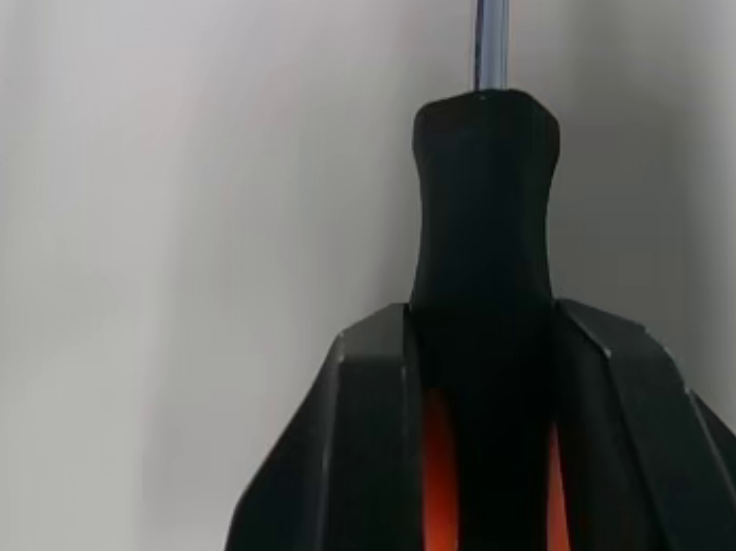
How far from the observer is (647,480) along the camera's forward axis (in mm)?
63

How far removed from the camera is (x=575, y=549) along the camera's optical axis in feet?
0.27

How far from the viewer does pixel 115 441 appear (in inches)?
4.52

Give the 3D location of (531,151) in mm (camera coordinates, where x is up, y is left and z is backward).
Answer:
(15, -20, -99)

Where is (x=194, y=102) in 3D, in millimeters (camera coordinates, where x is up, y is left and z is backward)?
(26, 26, -126)

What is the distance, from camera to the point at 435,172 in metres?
0.10

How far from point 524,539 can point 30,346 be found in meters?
0.08

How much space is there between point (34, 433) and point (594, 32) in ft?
0.32

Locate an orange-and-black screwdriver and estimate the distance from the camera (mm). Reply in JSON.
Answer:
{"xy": [482, 308], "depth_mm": 92}

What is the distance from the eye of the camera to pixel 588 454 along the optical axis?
2.96 inches

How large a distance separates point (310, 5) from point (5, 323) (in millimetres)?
65

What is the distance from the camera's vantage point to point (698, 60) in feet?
0.38

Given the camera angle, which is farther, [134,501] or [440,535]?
[134,501]

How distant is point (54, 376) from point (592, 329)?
3.01 inches

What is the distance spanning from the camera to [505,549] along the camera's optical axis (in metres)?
0.09

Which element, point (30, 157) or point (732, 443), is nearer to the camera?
point (732, 443)

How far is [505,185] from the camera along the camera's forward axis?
97 mm

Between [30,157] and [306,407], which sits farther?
[30,157]
